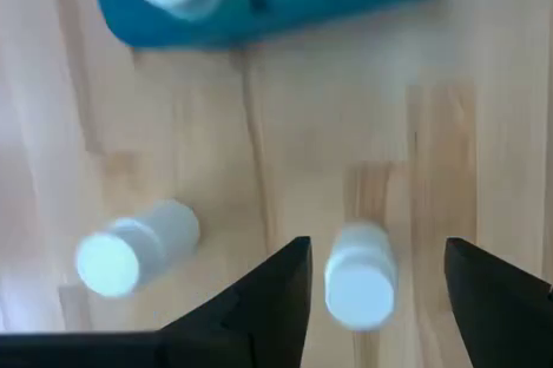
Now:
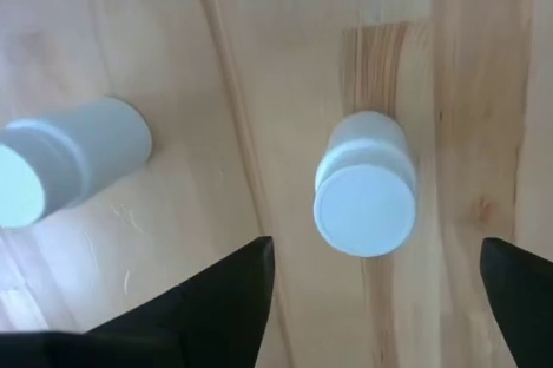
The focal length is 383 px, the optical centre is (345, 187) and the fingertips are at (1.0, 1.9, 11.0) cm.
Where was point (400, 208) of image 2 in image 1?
[383, 296]
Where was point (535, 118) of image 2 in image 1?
[484, 229]
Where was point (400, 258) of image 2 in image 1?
[384, 338]
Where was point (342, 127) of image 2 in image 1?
[345, 234]
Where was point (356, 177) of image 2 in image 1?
[354, 273]
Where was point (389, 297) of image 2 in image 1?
out of view
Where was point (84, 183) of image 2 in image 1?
[159, 263]
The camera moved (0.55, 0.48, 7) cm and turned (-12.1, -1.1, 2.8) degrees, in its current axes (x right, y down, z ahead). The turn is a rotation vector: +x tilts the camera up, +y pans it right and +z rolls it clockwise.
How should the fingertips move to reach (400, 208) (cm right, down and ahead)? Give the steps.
In image 1: (383, 296)
Lens distortion: small
With the camera's turn undone = (383, 296) rotated by (12.1, 1.1, -2.8) degrees = (392, 210)
Parallax in x = 392 − 400 = -8 px, too small to triangulate
Depth ≈ 13.1 cm
Right of the camera = (x − centre x) × depth ÷ focal length = (400 − 345) × 13.1 ÷ 383 = 1.9 cm
Down from the camera = (y − centre y) × depth ÷ focal length = (208 − 187) × 13.1 ÷ 383 = 0.7 cm
Offset = (right, down, depth) − fingertips = (1.9, 0.7, 13.1) − (1.0, 1.9, 11.0) = (0.9, -1.2, 2.1) cm
Between the fingers? no
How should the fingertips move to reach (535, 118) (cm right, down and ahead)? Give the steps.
In image 1: (484, 229)
Lens distortion: small
With the camera's turn undone = (484, 229) rotated by (12.1, 1.1, -2.8) degrees = (492, 141)
Parallax in x = 492 − 535 = -43 px
Pixels from centre = 492 − 345 = 147 px
Depth = (focal length × move right − pixels from centre × move ahead) ÷ parallax = (383 × 0.55 − 147 × 7) ÷ (-43) = (210.65 − 1029) ÷ (-43) = -818.35 ÷ (-43) = 19.0 cm
Right of the camera = (x − centre x) × depth ÷ focal length = (535 − 345) × 19.0 ÷ 383 = 9.4 cm
Down from the camera = (y − centre y) × depth ÷ focal length = (118 − 187) × 19.0 ÷ 383 = -3.4 cm
Offset = (right, down, depth) − fingertips = (9.4, -3.4, 19.0) − (1.0, 1.9, 11.0) = (8.4, -5.3, 8.0) cm
Between the fingers? no
